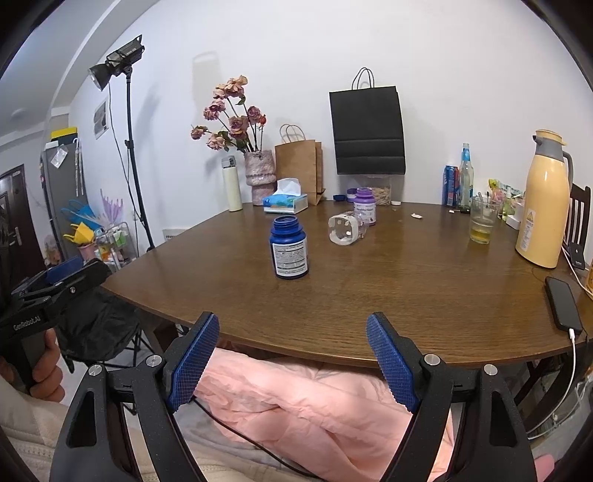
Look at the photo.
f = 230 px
Please compare the blue bottle at column 289, row 247 and the surface at column 148, row 273 and say which is nearer to the camera.

The blue bottle at column 289, row 247

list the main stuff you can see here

table, bottles, clear jar, flower vase, tissue pack, paper bags, glass, yellow jug, phone, pink fabric

How far does the camera sit from the purple bottle at column 365, row 207?

22.2 inches

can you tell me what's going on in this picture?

a gripper with two jaws faces a brown table holding bottles, a clear jar on its side, flowers in a vase, paper bags and a yellow jug.

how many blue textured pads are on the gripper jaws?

there are two blue pads.

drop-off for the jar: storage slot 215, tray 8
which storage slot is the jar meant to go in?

it's meant to go in storage slot 215.

